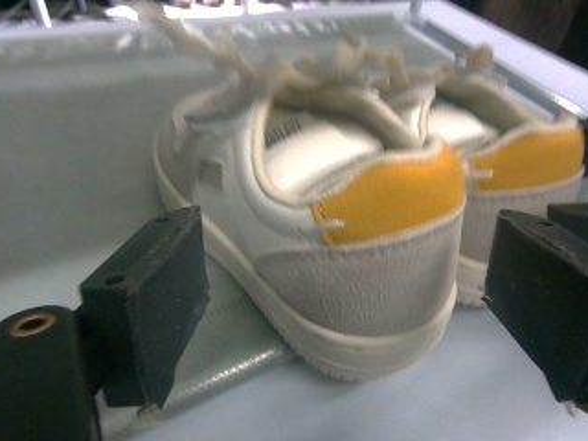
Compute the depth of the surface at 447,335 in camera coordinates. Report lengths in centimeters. Estimated at 15.5 centimeters.
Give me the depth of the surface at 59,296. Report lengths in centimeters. I'd estimate 14.5 centimeters.
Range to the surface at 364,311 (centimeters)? Its depth is about 10.7 centimeters.
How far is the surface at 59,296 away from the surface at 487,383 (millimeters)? Estimated: 158 millimeters.
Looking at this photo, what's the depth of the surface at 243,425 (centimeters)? It's roughly 12.5 centimeters from the lens.
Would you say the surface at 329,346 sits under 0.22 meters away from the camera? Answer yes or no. yes
